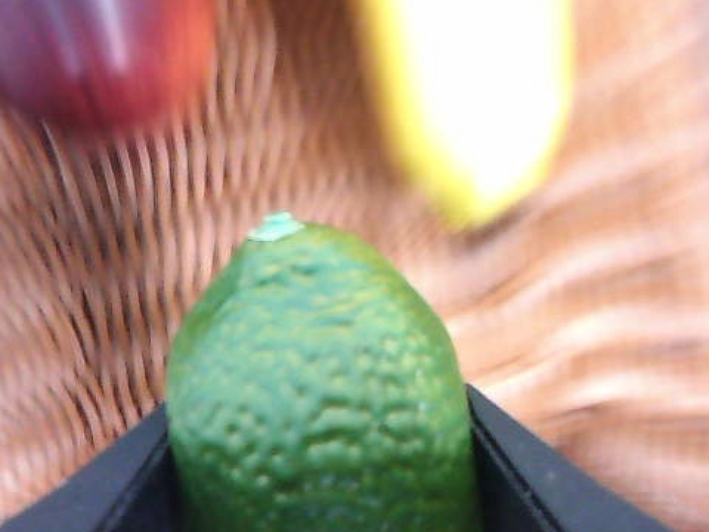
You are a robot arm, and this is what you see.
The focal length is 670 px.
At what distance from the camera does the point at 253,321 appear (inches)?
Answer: Estimated at 3.9 inches.
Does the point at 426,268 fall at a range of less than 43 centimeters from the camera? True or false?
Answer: True.
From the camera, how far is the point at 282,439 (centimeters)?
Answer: Roughly 9.1 centimeters.
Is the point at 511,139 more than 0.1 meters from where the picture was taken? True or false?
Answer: True.
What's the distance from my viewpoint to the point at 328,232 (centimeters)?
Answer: Roughly 11.4 centimeters from the viewpoint.
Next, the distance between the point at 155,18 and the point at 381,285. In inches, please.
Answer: About 3.7 inches apart.
